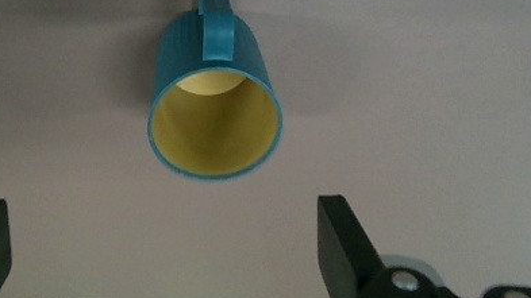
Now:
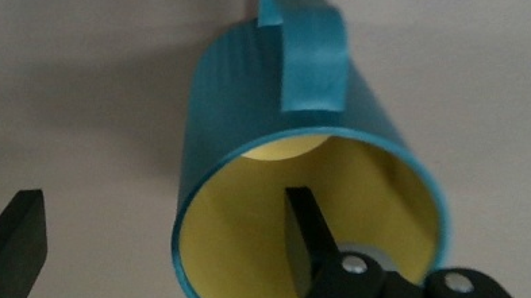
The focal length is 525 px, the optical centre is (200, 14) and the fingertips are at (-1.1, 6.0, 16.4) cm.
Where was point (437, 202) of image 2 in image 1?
[278, 112]
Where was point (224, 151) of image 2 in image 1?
[173, 79]
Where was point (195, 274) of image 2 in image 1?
[154, 138]
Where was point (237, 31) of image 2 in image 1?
[186, 17]
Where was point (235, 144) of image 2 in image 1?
[178, 75]
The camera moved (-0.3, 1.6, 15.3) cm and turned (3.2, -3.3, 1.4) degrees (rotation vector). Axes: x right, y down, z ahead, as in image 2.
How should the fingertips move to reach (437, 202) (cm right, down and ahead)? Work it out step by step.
Match in image 1: (278, 112)
Lens distortion: small
Without the rotation = (278, 112) rotated by (-3.2, 3.3, -1.4) degrees = (313, 142)
Shift in x = 313 - 437 = -124 px
Pixels from centre = 313 - 200 = 113 px
Depth = (focal length * move right - pixels from centre * move ahead) / shift = (525 * (-0.3) - 113 * 15.3) / (-124) = (-157.5 - 1728.9) / (-124) = -1886.4 / (-124) = 15.2 cm
Right of the camera = (x - centre x) * depth / focal length = (437 - 200) * 15.2 / 525 = 6.9 cm
Down from the camera = (y - centre y) * depth / focal length = (202 - 14) * 15.2 / 525 = 5.4 cm
Offset = (right, down, depth) - fingertips = (6.9, 5.4, 15.2) - (-1.1, 6.0, 16.4) = (8.0, -0.6, -1.2) cm
Between the fingers? no
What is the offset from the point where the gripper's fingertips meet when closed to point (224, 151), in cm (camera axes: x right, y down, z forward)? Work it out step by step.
Match in image 1: (173, 79)
Lens distortion: small
Without the rotation = (173, 79) rotated by (-3.2, 3.3, -1.4) degrees = (205, 109)
Shift in y = 109 - 151 = -42 px
Pixels from centre = 109 - 14 = 95 px
Depth = (focal length * move down - pixels from centre * move ahead) / shift = (525 * 1.6 - 95 * 15.3) / (-42) = (840 - 1453.5) / (-42) = -613.5 / (-42) = 14.6 cm
Right of the camera = (x - centre x) * depth / focal length = (224 - 200) * 14.6 / 525 = 0.7 cm
Down from the camera = (y - centre y) * depth / focal length = (151 - 14) * 14.6 / 525 = 3.8 cm
Offset = (right, down, depth) - fingertips = (0.7, 3.8, 14.6) - (-1.1, 6.0, 16.4) = (1.8, -2.2, -1.8) cm
Between the fingers? no
